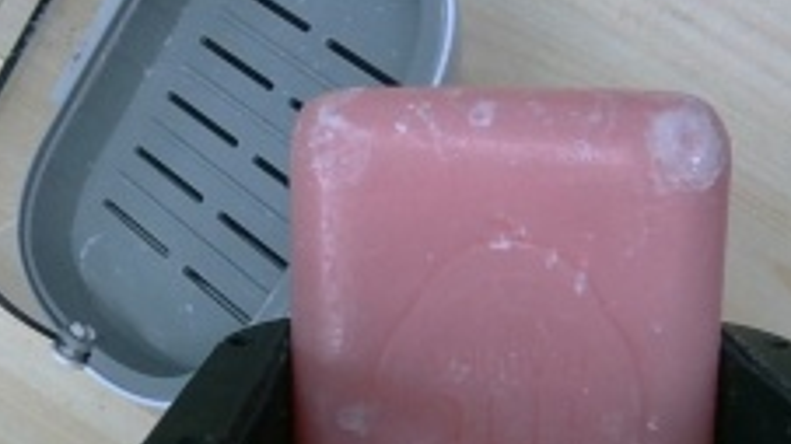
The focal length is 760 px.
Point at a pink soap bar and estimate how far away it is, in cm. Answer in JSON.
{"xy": [512, 215], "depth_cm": 8.5}
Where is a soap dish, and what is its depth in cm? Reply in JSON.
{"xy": [208, 15], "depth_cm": 19.1}
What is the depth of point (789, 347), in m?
0.092
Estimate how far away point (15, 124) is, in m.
0.173
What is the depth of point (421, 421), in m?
0.088
